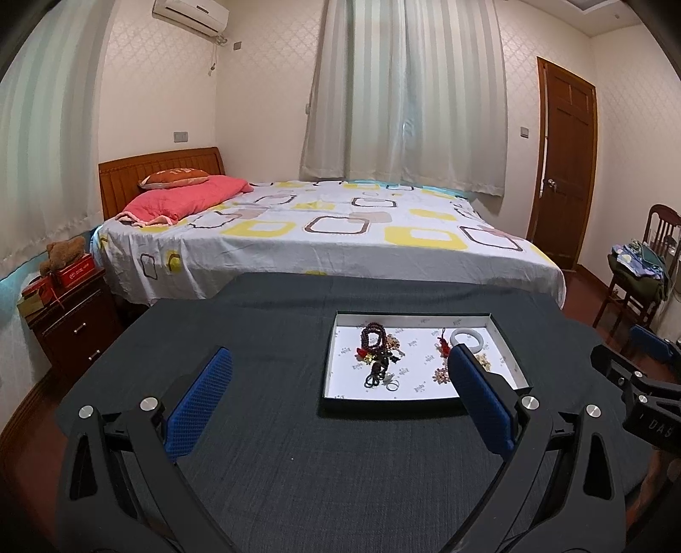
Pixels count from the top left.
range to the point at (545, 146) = 62.1 in.
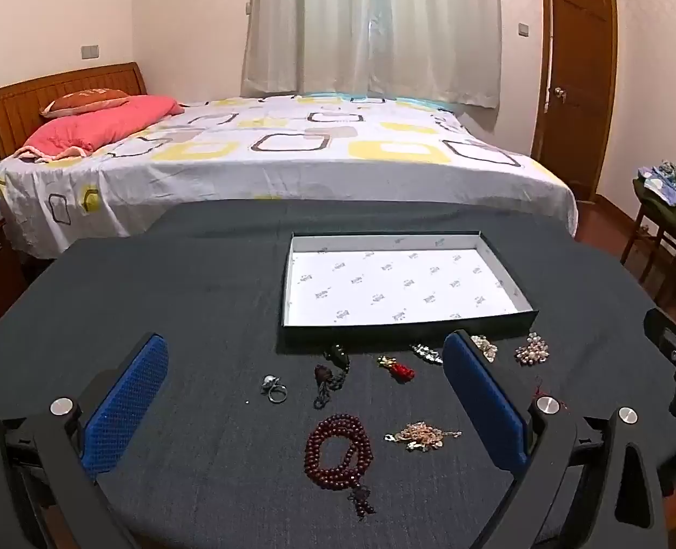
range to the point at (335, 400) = 12.7 in.
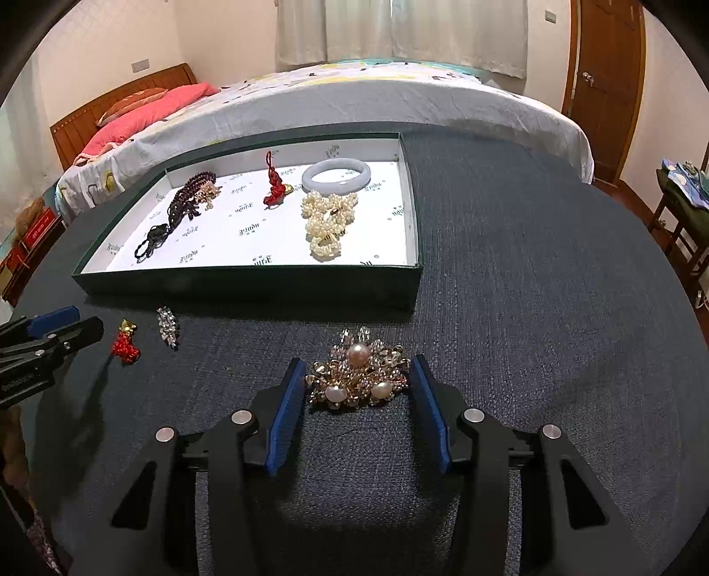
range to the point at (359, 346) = 4.8 in.
